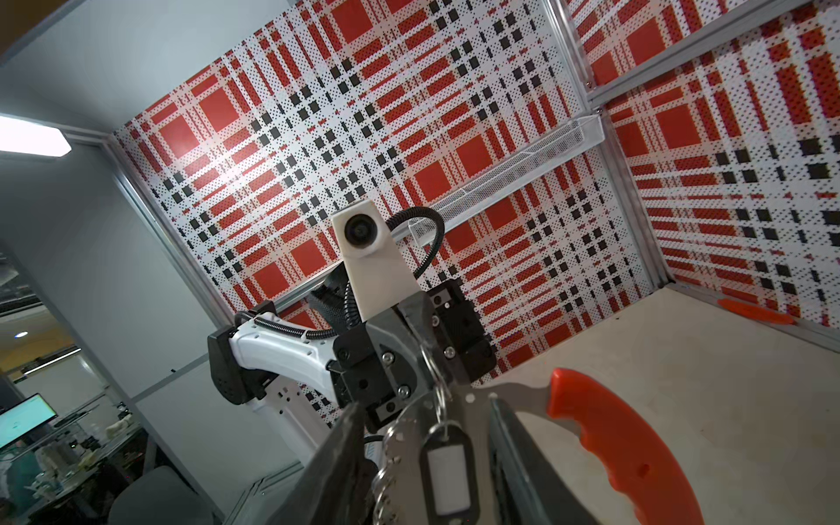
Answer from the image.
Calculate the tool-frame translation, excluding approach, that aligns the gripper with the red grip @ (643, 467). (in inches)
Right: 3.4 in and down: 1.4 in

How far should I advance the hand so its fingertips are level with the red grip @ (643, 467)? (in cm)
0.6 cm

